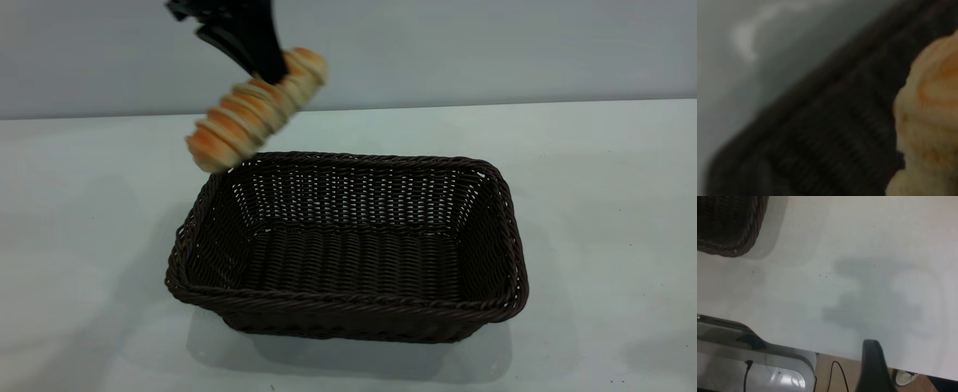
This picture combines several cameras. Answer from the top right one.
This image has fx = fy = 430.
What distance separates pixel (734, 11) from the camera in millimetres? roughly 289 millimetres
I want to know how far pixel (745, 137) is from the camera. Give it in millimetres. roughly 302 millimetres
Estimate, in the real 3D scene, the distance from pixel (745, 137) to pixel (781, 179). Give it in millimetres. roughly 39 millimetres
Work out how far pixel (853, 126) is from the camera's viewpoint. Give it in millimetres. roughly 316 millimetres
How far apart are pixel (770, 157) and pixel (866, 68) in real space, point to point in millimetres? roughly 93 millimetres
